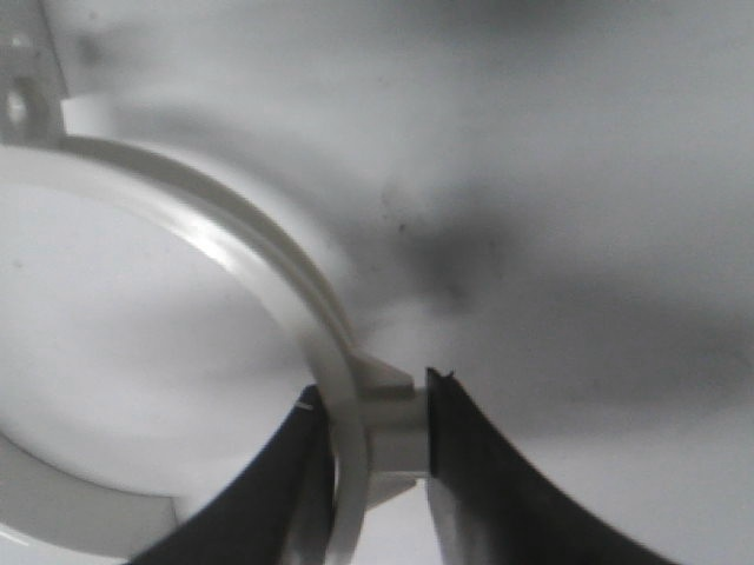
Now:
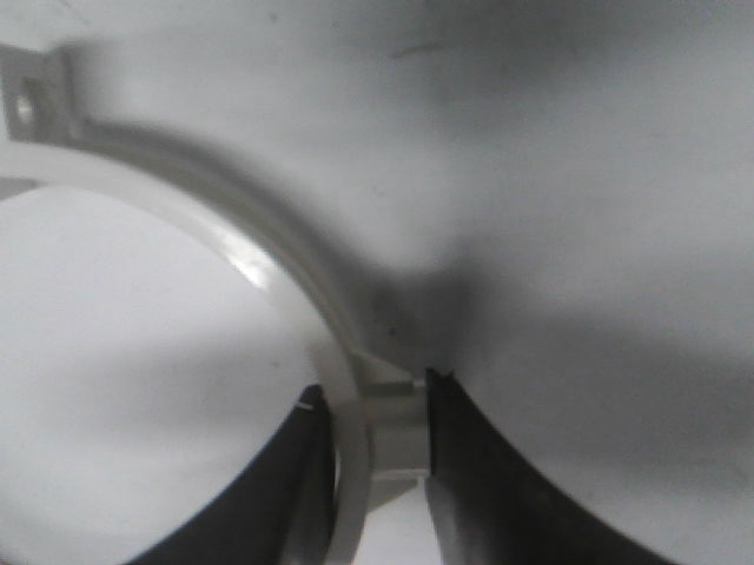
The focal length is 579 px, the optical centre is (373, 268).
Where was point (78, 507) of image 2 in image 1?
[110, 404]
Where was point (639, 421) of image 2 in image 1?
[644, 310]
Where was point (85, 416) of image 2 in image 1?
[113, 315]
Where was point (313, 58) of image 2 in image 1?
out of view
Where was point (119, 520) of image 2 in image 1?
[150, 416]
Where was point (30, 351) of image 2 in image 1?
[58, 253]
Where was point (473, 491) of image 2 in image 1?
on the gripper
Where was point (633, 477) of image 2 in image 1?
[638, 365]
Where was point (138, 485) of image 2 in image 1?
[166, 381]
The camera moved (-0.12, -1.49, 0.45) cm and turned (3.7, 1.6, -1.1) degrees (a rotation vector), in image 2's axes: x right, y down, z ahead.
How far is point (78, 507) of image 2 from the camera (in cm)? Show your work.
In image 1: (110, 404)
Lens distortion: small
With the camera's turn undone = (110, 404) rotated by (-3.7, -1.6, 1.1) degrees = (82, 441)
Disparity in y = 441 - 507 = -66 px
Pixels from centre = 441 - 268 = 173 px
Depth = (focal length * move down - pixels from centre * move ahead) / disparity = (579 * (-1.49) - 173 * 0.45) / (-66) = (-862.71 - 77.85) / (-66) = -940.56 / (-66) = 14.3 cm
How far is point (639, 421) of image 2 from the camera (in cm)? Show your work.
In image 1: (644, 310)
Lens distortion: small
With the camera's turn undone = (644, 310) rotated by (-3.7, -1.6, 1.1) degrees = (625, 352)
Disparity in y = 352 - 421 = -69 px
Pixels from centre = 352 - 268 = 84 px
Depth = (focal length * move down - pixels from centre * move ahead) / disparity = (579 * (-1.49) - 84 * 0.45) / (-69) = (-862.71 - 37.8) / (-69) = -900.51 / (-69) = 13.1 cm
